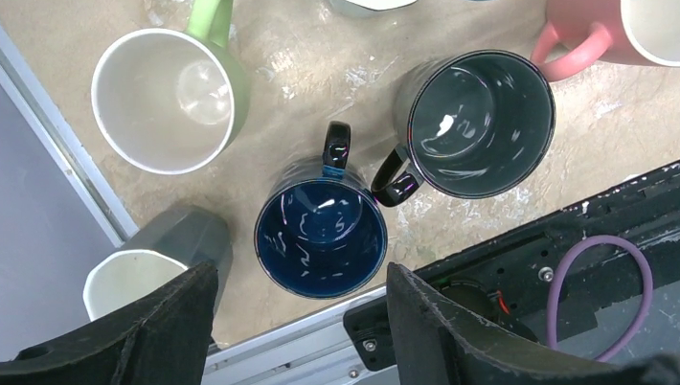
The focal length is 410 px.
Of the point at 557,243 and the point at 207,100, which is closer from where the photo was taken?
the point at 207,100

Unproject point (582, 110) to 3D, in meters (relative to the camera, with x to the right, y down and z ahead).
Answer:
(0.196, -0.066, 0.340)

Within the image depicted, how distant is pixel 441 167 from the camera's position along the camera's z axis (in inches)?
12.34

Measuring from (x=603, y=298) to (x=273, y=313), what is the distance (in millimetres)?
309

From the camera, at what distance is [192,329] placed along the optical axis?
0.115 meters

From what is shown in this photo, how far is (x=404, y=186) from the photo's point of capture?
27.2 centimetres

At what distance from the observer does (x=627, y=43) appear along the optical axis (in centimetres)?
23.0

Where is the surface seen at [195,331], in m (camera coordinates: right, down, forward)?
(-0.042, 0.041, 0.117)

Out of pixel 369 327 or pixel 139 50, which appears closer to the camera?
pixel 139 50

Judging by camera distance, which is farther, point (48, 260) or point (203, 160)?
point (48, 260)

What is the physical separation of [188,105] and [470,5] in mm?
229

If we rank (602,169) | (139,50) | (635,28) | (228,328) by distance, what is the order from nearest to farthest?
(139,50)
(635,28)
(602,169)
(228,328)

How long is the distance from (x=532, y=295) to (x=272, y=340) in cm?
24.9

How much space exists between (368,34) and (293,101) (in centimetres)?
7.7

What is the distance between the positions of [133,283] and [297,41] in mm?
215

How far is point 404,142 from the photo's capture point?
269mm

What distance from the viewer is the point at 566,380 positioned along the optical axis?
43mm

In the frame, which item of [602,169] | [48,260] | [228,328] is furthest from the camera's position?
[228,328]

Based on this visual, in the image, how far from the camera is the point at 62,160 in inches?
14.09

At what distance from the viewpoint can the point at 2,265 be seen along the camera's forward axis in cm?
29.6

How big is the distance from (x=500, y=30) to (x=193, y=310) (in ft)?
1.000

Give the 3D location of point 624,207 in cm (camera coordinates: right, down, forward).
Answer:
(24.7, 1.3, 36.3)

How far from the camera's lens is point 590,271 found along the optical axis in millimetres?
376
